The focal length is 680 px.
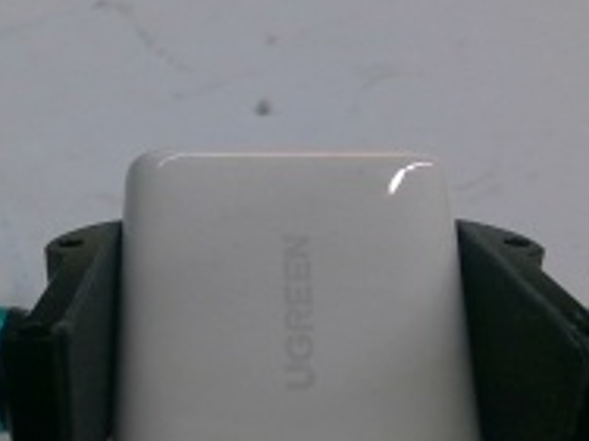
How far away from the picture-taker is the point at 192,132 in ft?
0.690

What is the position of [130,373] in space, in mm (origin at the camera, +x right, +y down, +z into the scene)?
(-23, 21, 92)

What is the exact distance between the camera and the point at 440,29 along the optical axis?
0.861ft

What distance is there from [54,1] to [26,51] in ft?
0.084

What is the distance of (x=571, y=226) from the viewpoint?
220 millimetres

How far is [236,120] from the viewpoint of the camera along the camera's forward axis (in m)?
0.217

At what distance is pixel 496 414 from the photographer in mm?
92

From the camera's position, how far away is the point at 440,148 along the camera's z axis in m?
0.228

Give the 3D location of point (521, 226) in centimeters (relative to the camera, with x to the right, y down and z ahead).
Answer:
(6.9, 0.2, 21.6)

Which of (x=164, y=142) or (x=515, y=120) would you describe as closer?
(x=164, y=142)

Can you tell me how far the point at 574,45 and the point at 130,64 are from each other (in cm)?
16.7

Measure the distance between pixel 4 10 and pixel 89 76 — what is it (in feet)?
0.132

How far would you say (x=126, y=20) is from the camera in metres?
0.232

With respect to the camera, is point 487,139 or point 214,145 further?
point 487,139

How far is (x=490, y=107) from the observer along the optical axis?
0.801 feet

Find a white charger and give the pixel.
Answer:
[292,329]

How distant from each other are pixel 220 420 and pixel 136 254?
0.089 feet
